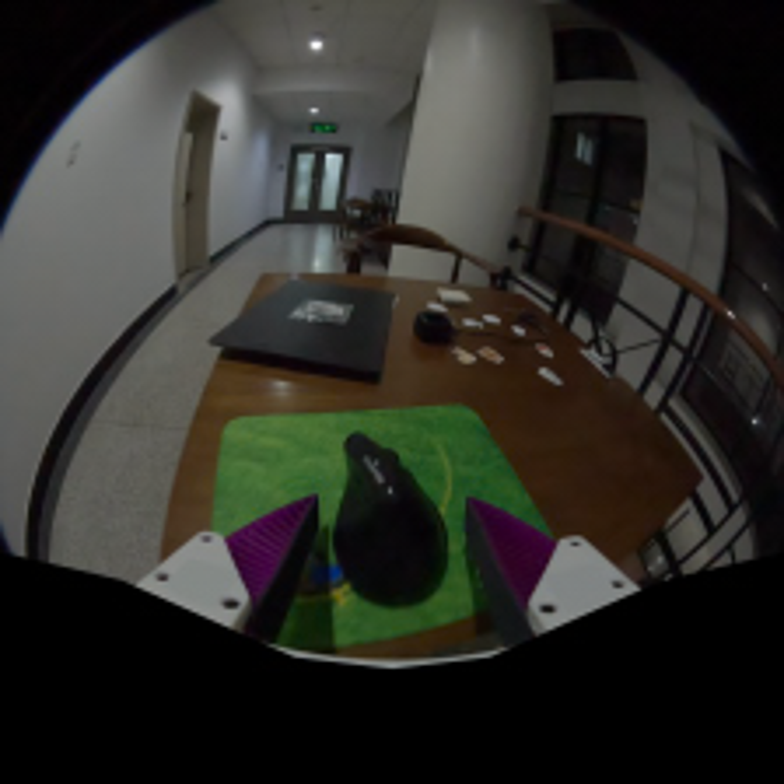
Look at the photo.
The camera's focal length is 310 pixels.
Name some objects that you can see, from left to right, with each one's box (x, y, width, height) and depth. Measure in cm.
- black laptop: [210, 280, 186, 102]; 41.1 cm
- green mouse pad: [214, 406, 336, 245]; 23.1 cm
- black computer mouse: [332, 434, 116, 172]; 14.7 cm
- wooden chair: [343, 224, 161, 63]; 125.4 cm
- small black round object: [413, 312, 42, 31]; 43.3 cm
- small white card piece: [438, 287, 34, 17]; 59.9 cm
- small white card piece: [452, 346, 24, 18]; 43.2 cm

